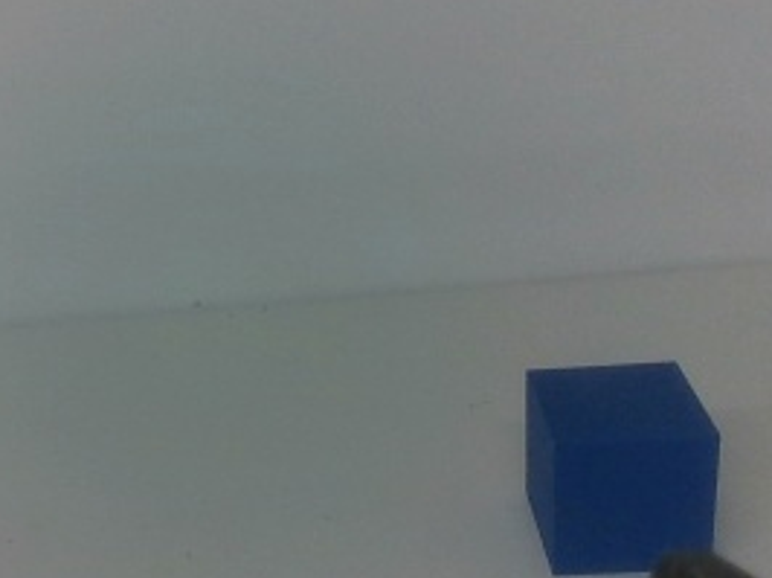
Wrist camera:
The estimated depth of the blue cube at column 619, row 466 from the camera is 40.0 cm.
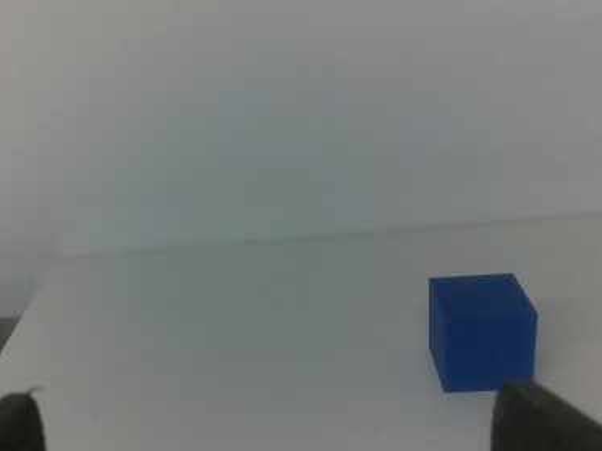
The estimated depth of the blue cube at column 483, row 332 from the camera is 39.9 cm.
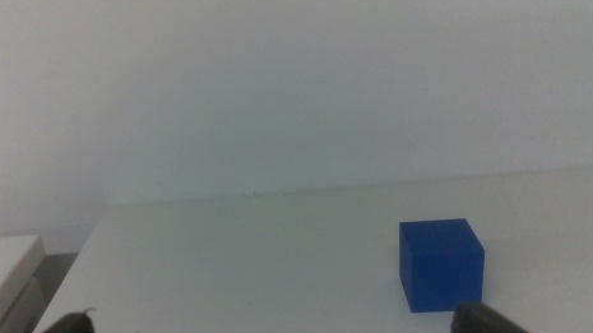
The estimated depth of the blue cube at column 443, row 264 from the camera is 39.9 cm.
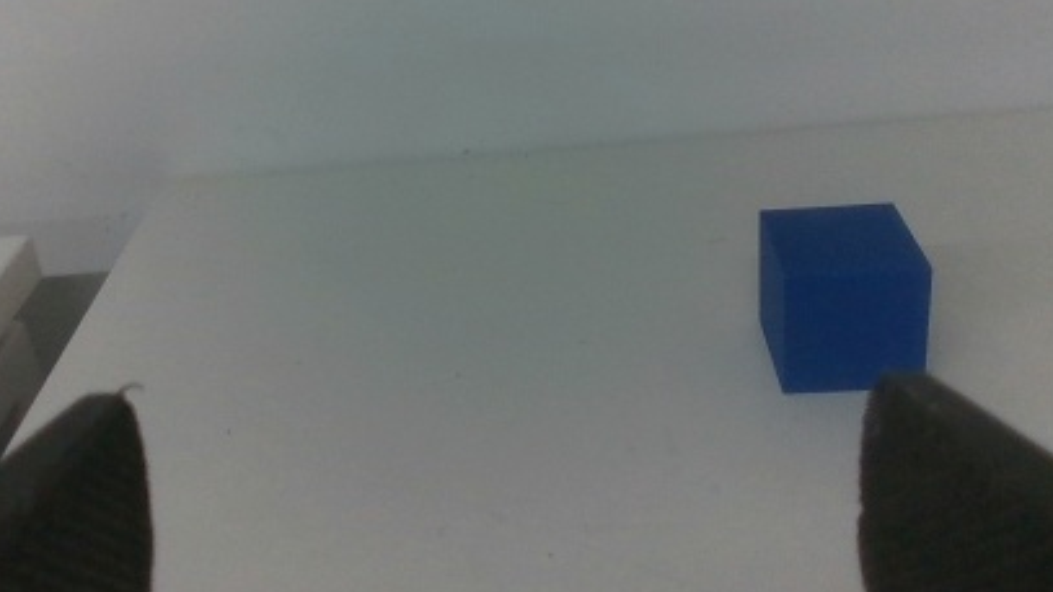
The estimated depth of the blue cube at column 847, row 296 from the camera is 39.8 cm.
